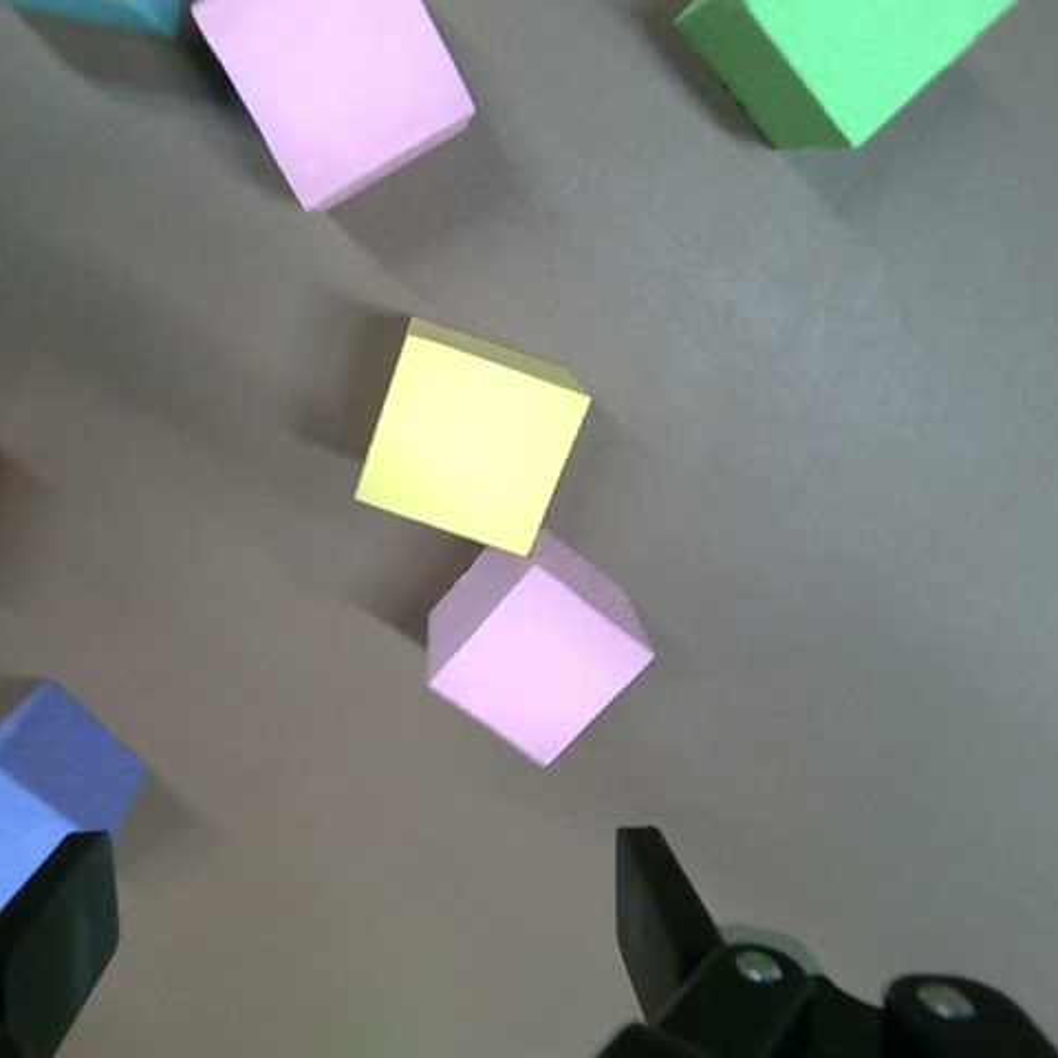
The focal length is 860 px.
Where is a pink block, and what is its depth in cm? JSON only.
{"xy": [538, 640], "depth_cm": 31.0}
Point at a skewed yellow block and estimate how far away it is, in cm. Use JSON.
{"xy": [479, 419], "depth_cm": 28.4}
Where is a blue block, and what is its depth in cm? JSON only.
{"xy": [49, 776], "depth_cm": 34.8}
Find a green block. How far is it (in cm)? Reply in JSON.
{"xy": [823, 71], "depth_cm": 24.9}
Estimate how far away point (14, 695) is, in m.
0.390
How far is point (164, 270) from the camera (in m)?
0.325
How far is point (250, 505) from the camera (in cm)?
35.7
